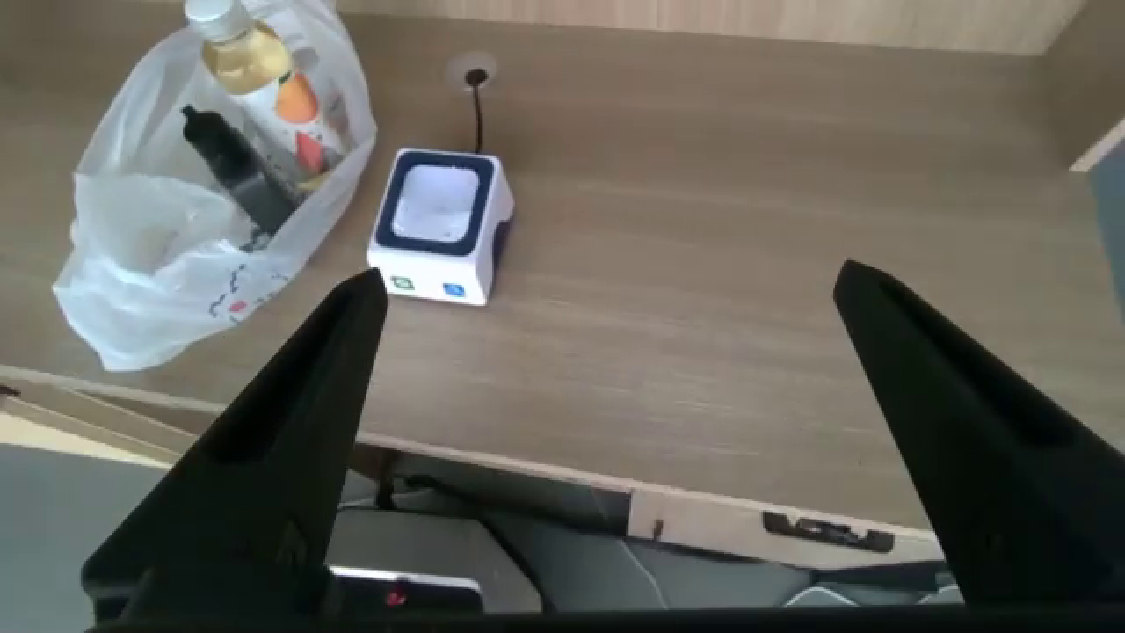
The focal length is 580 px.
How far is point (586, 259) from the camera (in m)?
0.51
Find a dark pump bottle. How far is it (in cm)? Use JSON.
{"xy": [248, 178], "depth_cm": 45.2}
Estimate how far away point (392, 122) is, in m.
0.60
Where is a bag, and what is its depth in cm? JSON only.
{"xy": [162, 282], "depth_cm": 41.8}
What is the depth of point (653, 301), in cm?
48.6
